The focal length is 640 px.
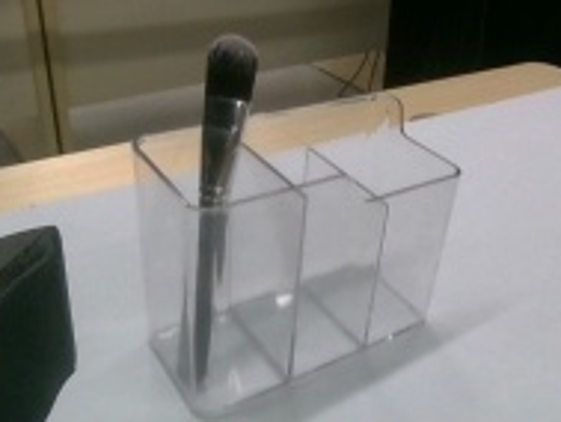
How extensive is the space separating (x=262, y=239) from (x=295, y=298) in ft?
0.122

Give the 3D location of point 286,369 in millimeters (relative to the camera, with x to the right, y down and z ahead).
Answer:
(3, 67, 271)

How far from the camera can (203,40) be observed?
165.2cm

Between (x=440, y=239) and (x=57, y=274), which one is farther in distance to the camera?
(x=440, y=239)

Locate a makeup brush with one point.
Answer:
(215, 200)

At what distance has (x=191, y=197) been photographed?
0.261 m

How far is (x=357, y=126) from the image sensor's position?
0.302m

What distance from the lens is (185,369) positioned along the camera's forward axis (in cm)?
25.7

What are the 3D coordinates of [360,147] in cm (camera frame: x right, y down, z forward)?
(3.9, -3.1, 30.8)

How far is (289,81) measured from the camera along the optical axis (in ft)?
6.737

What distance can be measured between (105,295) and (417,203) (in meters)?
0.161

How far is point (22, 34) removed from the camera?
4.522 feet

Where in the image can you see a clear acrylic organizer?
(301, 260)

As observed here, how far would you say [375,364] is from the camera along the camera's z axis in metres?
0.293

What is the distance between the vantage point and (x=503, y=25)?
147.9cm

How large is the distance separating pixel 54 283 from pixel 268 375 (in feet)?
0.624

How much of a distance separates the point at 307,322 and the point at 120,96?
4.678 ft

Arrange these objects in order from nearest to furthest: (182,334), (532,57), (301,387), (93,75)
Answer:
(182,334)
(301,387)
(532,57)
(93,75)

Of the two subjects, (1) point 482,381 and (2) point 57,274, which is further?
(1) point 482,381
